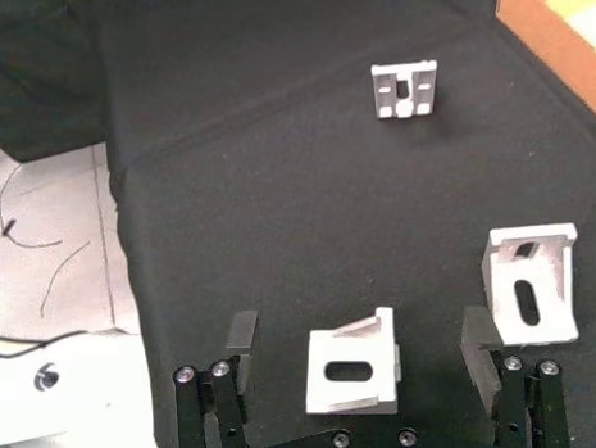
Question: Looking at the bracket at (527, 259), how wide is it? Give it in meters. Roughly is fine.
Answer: 0.04 m.

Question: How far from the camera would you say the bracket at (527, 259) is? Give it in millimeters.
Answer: 236 mm.

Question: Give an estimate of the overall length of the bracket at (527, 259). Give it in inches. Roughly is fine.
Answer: 2 in.

